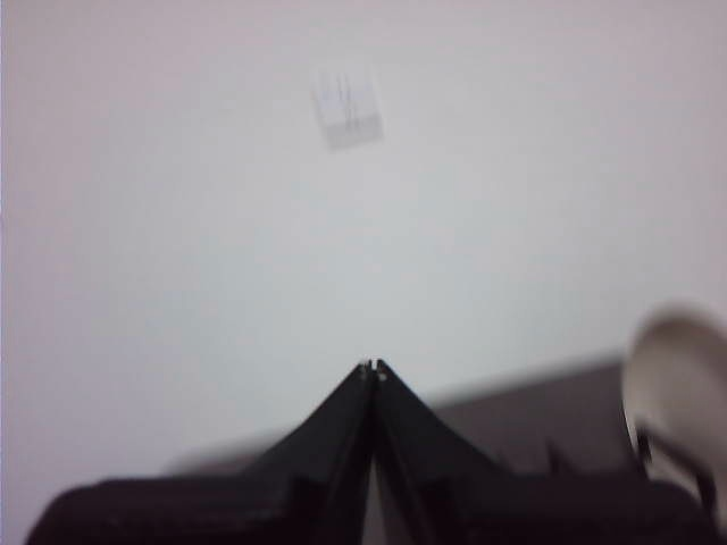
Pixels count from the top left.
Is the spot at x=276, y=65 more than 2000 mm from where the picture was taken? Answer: nope
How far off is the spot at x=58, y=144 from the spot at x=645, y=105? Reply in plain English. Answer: About 872 mm.
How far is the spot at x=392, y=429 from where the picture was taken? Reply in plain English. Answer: Close to 96 mm.
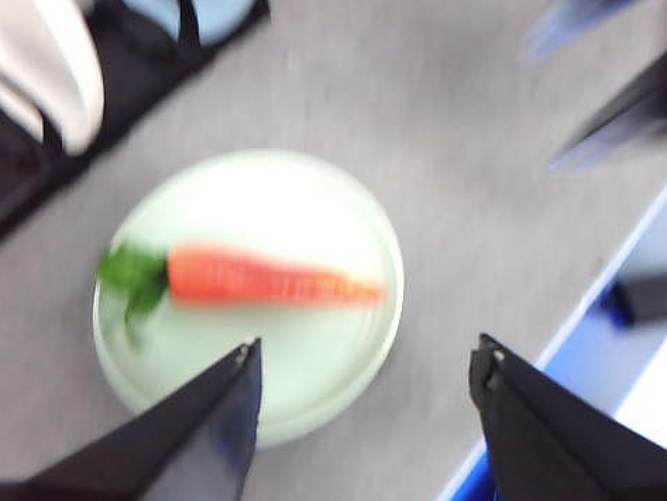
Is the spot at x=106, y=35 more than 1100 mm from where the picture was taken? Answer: nope
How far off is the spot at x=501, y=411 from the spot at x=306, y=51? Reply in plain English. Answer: About 481 mm.
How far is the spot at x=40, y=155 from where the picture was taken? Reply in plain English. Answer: Close to 493 mm.
